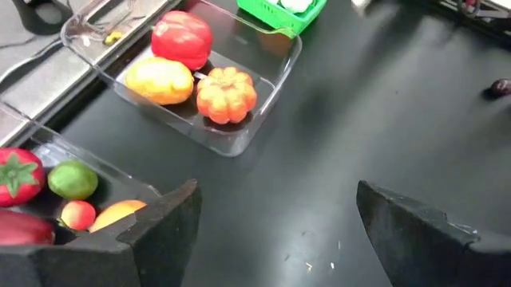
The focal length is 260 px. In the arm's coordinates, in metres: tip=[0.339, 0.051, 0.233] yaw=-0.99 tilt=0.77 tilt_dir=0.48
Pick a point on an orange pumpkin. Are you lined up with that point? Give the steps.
Orange pumpkin: at (226, 92)
Spot straight below the gripper: (249, 238)
Gap right in the image: about -0.035 m
Gap up in the image: about 0.174 m
Image right, in the arm's axes = (cos(yaw), sin(yaw)) = (cos(-0.99), sin(-0.99)) = (0.549, -0.836)
Image up, in the arm's axes = (-sin(yaw), cos(yaw)) = (0.836, 0.549)
Move = gap right * image right + gap up * image up = -0.035 * (0.549, -0.836) + 0.174 * (0.836, 0.549) = (0.126, 0.125) m
New position = tip + move = (0.339, 0.051) + (0.126, 0.125) = (0.465, 0.176) m
Distance to move = sqrt(0.126^2 + 0.125^2) = 0.177 m
Lined up (within 0.02 m)? 0.177 >= 0.02, so no
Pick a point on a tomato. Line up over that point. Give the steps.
Tomato: at (181, 39)
Spot straight below the gripper: (249, 238)
Gap right in the image: about -0.100 m
Gap up in the image: about 0.250 m
Image right, in the arm's axes = (cos(yaw), sin(yaw)) = (cos(-0.99), sin(-0.99)) = (0.549, -0.836)
Image up, in the arm's axes = (-sin(yaw), cos(yaw)) = (0.836, 0.549)
Move = gap right * image right + gap up * image up = -0.100 * (0.549, -0.836) + 0.250 * (0.836, 0.549) = (0.154, 0.221) m
New position = tip + move = (0.339, 0.051) + (0.154, 0.221) = (0.493, 0.272) m
Distance to move = sqrt(0.154^2 + 0.221^2) = 0.269 m
Lined up before the move (within 0.02 m)? 0.269 >= 0.02, so no
